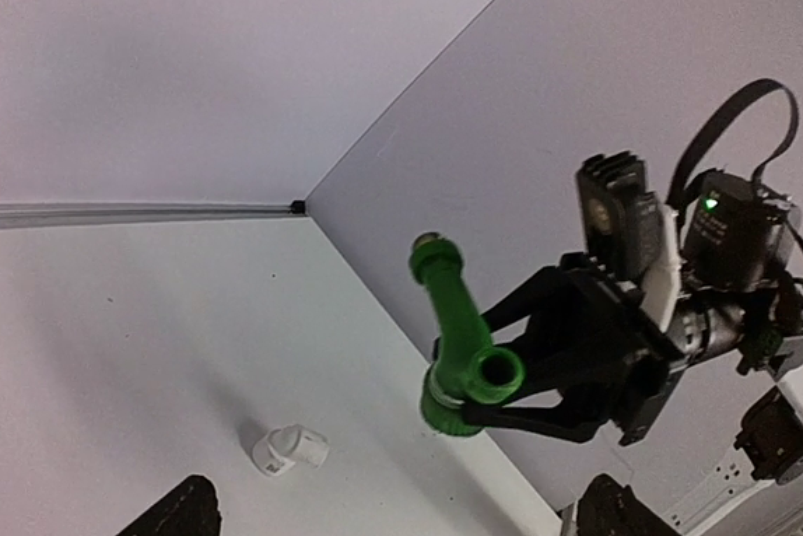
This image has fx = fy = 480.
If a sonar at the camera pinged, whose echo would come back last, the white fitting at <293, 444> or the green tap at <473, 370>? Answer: the white fitting
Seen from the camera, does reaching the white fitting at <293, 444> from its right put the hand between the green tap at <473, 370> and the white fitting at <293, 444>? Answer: yes
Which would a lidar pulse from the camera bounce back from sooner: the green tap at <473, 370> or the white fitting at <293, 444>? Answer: the green tap
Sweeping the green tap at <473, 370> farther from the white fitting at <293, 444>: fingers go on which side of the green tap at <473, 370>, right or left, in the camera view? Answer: left
